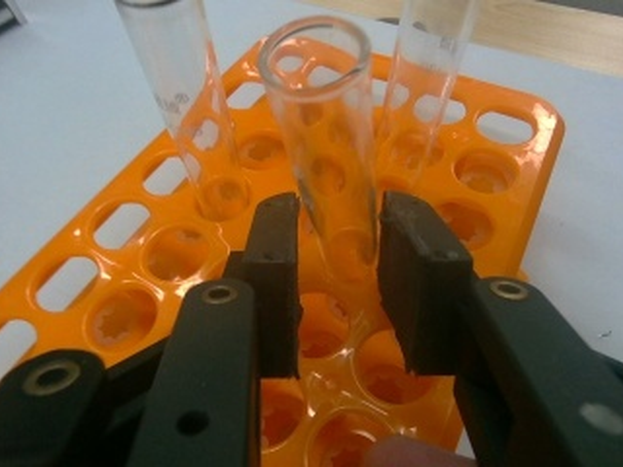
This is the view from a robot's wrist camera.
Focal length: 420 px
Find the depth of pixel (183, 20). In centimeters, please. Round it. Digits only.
7
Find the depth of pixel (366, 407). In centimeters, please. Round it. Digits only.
9
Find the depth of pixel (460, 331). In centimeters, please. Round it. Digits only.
8
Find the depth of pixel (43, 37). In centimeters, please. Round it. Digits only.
28
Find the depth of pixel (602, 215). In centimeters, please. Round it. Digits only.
18
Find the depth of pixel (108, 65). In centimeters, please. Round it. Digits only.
26
